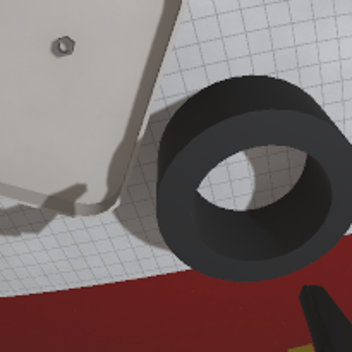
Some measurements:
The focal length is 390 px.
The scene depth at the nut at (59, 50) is 19.3 centimetres.
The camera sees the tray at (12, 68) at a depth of 20.0 centimetres.
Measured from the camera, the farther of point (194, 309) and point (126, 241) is point (194, 309).
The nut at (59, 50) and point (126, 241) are 14.2 centimetres apart.
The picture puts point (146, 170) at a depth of 24.3 centimetres.
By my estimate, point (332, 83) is 21.3 centimetres from the camera.
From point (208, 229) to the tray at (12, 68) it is 14.6 centimetres.
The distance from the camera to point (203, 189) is 25.2 centimetres.
